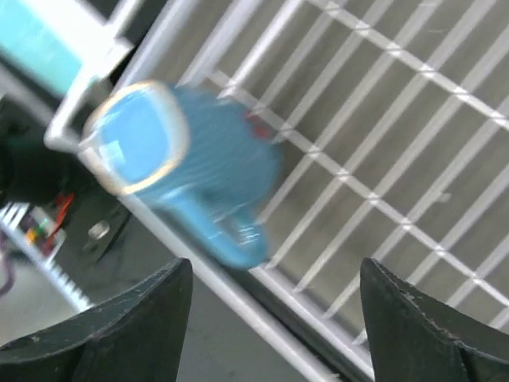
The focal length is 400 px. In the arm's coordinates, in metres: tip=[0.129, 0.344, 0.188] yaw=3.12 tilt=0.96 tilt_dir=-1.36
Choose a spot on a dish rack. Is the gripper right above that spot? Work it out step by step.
Dish rack: pixel (435, 96)
Where the gripper would land: (348, 249)
Error right in the picture: about 0.066 m
Error up in the picture: about 0.113 m
Picture right, in the arm's axes = (cos(yaw), sin(yaw)) = (cos(3.12), sin(3.12)) = (-1.000, 0.022)
Picture up, in the arm's axes = (-sin(yaw), cos(yaw)) = (-0.022, -1.000)
Move = error right * picture right + error up * picture up = 0.066 * (-1.000, 0.022) + 0.113 * (-0.022, -1.000) = (-0.068, -0.112) m
Goal = tip + move = (0.129, 0.344) + (-0.068, -0.112) = (0.061, 0.232) m
Distance to move = sqrt((-0.068)^2 + (-0.112)^2) = 0.131 m
Lined up (within 0.02 m)? 0.131 >= 0.02, so no
